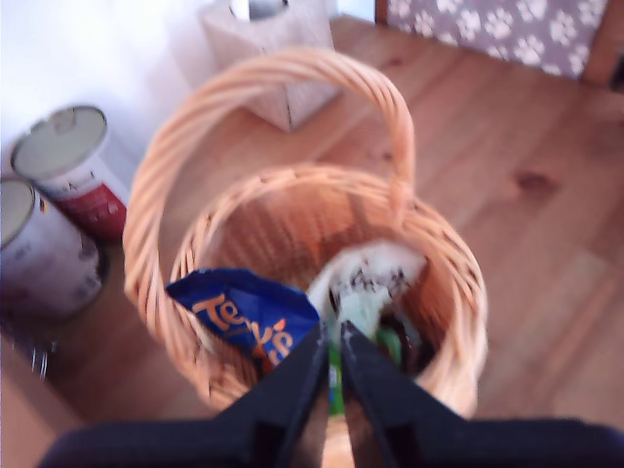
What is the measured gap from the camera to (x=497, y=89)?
520 millimetres

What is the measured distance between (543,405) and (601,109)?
1.069 feet

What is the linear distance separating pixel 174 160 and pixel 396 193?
15.5cm

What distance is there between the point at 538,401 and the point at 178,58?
1.723ft

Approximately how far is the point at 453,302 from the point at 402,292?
0.069 metres

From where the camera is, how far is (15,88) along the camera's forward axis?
43.7 cm

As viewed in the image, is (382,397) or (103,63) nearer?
(382,397)

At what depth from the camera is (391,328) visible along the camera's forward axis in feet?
1.081

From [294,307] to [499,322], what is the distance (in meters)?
0.208

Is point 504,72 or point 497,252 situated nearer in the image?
point 497,252

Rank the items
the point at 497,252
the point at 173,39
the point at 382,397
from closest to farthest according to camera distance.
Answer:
the point at 382,397 < the point at 497,252 < the point at 173,39

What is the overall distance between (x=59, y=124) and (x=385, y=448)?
1.651ft

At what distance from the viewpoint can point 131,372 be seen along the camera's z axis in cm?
40.6

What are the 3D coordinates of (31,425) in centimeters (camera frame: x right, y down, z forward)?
(-16.7, 10.8, 25.6)

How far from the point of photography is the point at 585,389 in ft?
1.060

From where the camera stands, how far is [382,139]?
51.4 centimetres

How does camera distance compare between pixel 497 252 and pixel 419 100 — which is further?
pixel 419 100

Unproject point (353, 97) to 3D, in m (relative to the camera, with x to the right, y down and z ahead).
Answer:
(0.045, -0.184, 0.570)

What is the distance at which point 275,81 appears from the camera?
18.7 centimetres

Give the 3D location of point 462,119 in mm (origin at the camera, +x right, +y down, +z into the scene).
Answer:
(164, -137, 505)

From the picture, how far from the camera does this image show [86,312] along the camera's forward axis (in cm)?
45.8

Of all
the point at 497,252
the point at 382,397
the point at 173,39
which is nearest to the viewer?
the point at 382,397

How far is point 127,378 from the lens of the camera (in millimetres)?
404
